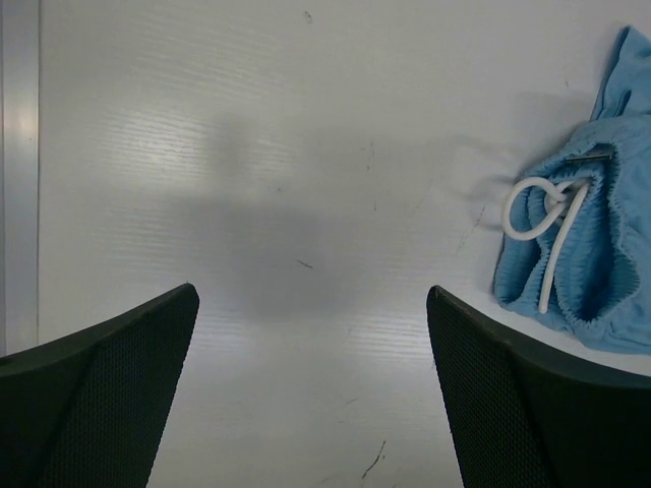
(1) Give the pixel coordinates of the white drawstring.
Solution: (548, 220)
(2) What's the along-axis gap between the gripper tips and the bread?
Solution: I can't find the bread in this picture.
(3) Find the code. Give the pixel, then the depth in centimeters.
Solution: I don't see a code.
